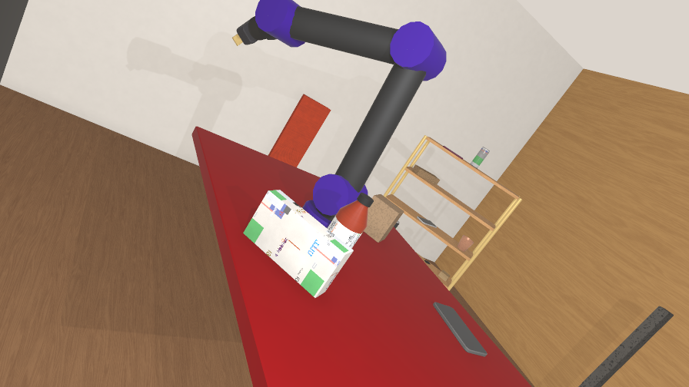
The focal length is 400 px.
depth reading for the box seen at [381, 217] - 105.3 cm
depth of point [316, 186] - 88.9 cm
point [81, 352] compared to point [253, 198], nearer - point [253, 198]
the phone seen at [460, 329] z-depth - 85.0 cm
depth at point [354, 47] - 85.2 cm
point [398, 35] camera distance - 80.5 cm
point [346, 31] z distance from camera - 84.2 cm
